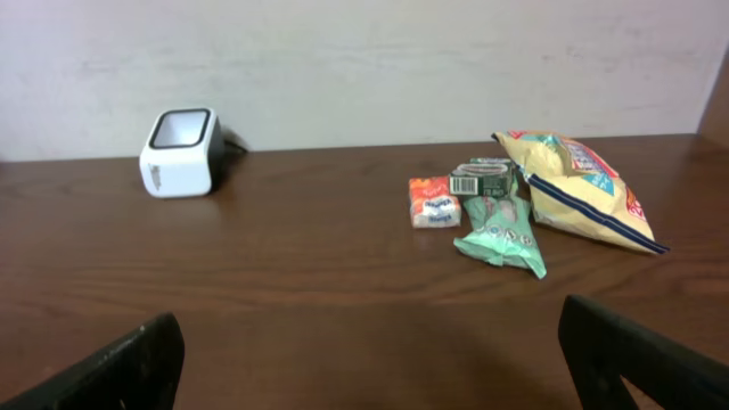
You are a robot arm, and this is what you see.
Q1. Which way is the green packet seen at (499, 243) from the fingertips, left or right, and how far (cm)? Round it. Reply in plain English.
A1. Seen from the wrist camera, the green packet seen at (499, 243) is offset from the fingertips by 13cm to the right.

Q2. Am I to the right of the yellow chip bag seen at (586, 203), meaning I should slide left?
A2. No.

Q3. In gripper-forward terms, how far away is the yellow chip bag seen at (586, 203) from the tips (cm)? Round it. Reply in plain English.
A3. Measured along the approach axis, the fingertips are short of the yellow chip bag seen at (586, 203) by 25cm.

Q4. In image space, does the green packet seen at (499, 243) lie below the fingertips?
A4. No.

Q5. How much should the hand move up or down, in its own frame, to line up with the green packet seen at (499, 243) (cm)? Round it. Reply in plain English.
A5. The gripper's vertical error to the green packet seen at (499, 243), expressed in its own frame, is 10cm down.

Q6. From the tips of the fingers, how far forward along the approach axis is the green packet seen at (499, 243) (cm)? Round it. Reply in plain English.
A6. Measured along the approach axis, the fingertips are short of the green packet seen at (499, 243) by 22cm.

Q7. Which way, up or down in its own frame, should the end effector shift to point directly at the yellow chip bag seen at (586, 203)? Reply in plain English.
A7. In the tool frame, the vertical direction toward the yellow chip bag seen at (586, 203) is down.

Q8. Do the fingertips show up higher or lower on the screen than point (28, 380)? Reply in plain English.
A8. In the image, the fingertips appear higher than point (28, 380).

